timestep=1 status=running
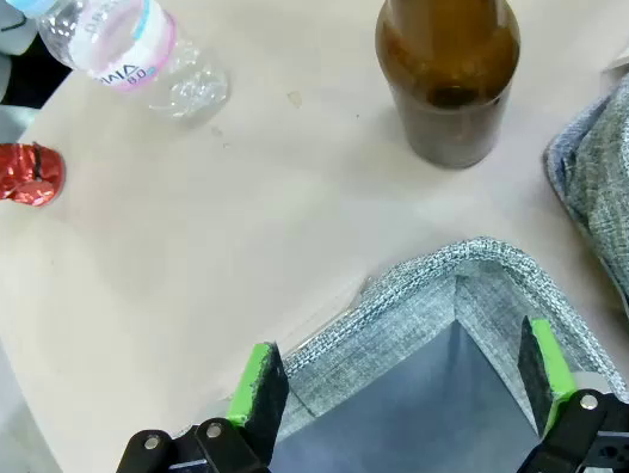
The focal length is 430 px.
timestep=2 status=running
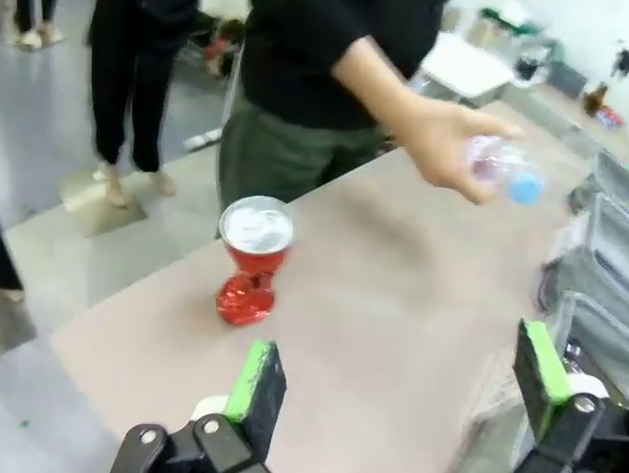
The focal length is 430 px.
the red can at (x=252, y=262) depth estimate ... 11.5 inches
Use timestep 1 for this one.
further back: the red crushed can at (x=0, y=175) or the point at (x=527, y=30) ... The red crushed can at (x=0, y=175)
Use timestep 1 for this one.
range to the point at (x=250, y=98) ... 11.1 inches
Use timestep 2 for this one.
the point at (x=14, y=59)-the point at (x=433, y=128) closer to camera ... The point at (x=433, y=128)
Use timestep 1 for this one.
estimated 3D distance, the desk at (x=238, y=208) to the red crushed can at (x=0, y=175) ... 7.9 inches
